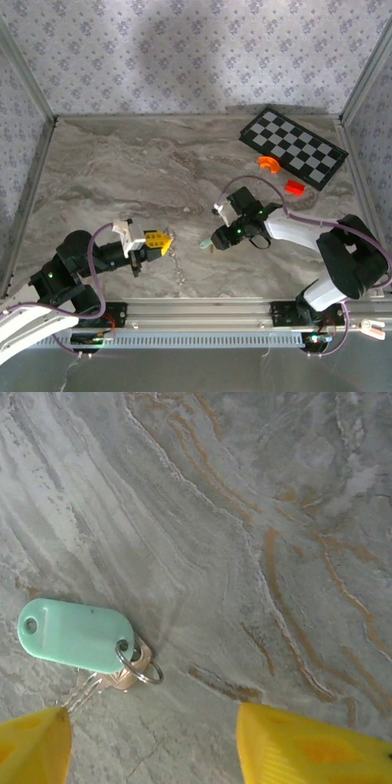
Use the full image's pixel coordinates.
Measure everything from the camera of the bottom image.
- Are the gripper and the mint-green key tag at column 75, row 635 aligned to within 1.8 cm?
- Nope
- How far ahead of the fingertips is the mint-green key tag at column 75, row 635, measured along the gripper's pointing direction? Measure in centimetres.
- 3.1 cm
